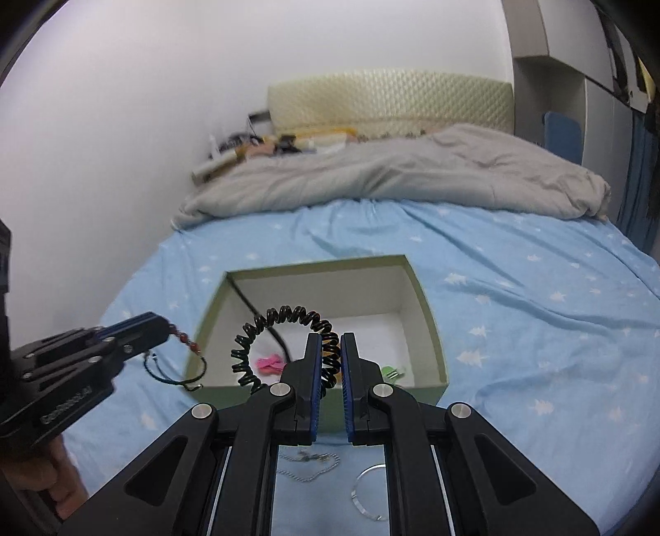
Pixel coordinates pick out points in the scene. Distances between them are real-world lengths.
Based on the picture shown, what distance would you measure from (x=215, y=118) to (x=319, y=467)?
210.4cm

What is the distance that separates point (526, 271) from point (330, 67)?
1731 mm

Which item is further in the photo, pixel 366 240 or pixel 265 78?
pixel 265 78

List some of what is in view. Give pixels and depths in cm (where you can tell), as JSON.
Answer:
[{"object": "silver bangle", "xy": [367, 493]}, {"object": "green open box", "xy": [431, 326], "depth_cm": 22.7}, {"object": "thin chain", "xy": [309, 464]}, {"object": "pink clip", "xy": [267, 364], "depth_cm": 32.0}, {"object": "black coil hair tie", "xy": [280, 330]}]

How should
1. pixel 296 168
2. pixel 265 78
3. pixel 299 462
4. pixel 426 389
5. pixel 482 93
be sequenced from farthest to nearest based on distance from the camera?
pixel 265 78 > pixel 482 93 > pixel 296 168 > pixel 299 462 > pixel 426 389

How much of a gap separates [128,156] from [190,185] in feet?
1.802

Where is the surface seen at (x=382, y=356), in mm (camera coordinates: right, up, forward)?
(71, -108, 320)

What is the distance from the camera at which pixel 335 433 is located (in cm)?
23.9

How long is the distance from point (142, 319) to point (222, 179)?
34.35 inches

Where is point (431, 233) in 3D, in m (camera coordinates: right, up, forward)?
(0.231, 0.094, 0.530)

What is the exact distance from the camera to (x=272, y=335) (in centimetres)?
36.7

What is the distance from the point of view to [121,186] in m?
0.854

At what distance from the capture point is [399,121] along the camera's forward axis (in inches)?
55.73

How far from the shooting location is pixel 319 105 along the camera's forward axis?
143.5cm

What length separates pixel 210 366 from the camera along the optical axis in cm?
25.3

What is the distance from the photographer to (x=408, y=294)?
1.021ft

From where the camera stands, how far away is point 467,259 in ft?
1.454

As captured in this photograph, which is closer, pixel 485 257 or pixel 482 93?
pixel 485 257
